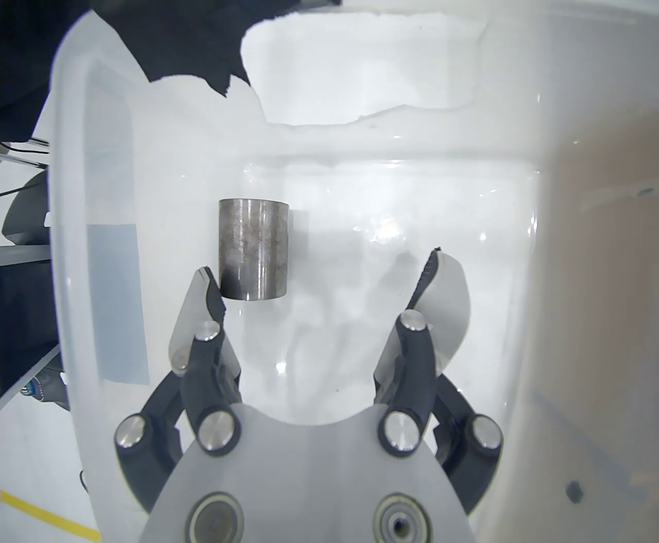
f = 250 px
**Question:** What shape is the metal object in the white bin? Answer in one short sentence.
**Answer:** It is a cylinder.

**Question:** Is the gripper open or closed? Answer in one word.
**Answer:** Open

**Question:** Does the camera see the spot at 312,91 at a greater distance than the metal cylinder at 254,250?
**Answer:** yes

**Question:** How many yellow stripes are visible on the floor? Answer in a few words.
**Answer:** One yellow stripe

